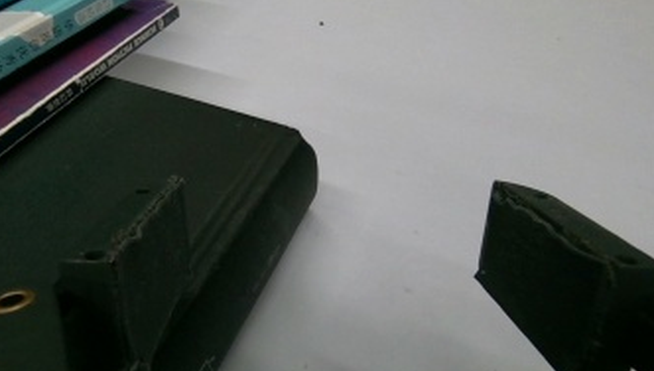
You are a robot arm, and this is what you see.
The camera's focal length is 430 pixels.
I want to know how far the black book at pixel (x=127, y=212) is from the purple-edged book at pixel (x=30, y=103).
0.097 m
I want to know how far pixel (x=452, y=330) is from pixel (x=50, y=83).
0.164 m
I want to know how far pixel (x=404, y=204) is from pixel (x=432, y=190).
0.015 m
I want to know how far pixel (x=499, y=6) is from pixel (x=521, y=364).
0.259 m
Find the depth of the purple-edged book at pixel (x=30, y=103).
0.138 m
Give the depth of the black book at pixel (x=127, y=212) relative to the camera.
0.074 m
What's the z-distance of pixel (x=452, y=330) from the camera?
0.144 m
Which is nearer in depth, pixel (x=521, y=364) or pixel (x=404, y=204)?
Pixel (x=521, y=364)
